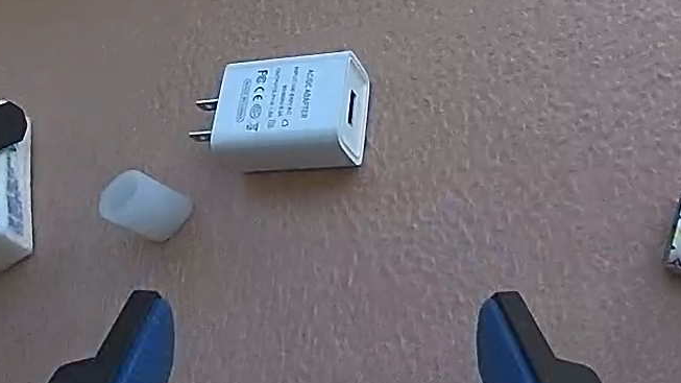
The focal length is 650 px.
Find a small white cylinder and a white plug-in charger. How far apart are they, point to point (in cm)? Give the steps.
Small white cylinder: pixel (137, 202), depth ~ 21.3 cm
White plug-in charger: pixel (293, 113), depth ~ 20.5 cm
Gap in the image plane ~ 6.2 cm
Depth gap = 21.3 - 20.5 = 0.8 cm
Straight-line distance = sqrt(gap in the image plane**2 + depth gap**2) = sqrt(6.2**2 + 0.8**2) = 6.3 cm
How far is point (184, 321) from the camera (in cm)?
21.5
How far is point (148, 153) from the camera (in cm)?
25.4
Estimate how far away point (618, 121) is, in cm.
18.3
